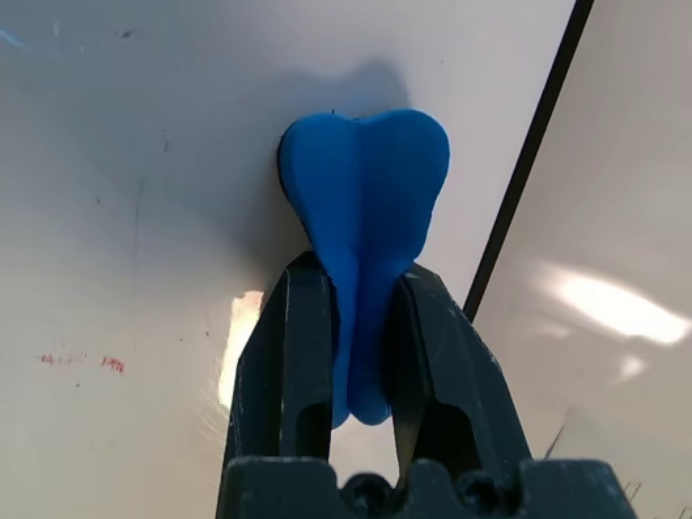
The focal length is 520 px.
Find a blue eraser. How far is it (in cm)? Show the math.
Location: (365, 211)
Edges: (361, 118), (379, 422)
Size in pixels = √((379 − 361)² + (422 − 118)²) = 305 px
Actual size ≈ 6.8 cm
Distance = focal length × actual size / size in pixels = 520 × 6.8 / 305 = 11.6 cm
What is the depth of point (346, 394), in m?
0.116
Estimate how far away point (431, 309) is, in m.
0.098
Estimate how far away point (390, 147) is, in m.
0.108
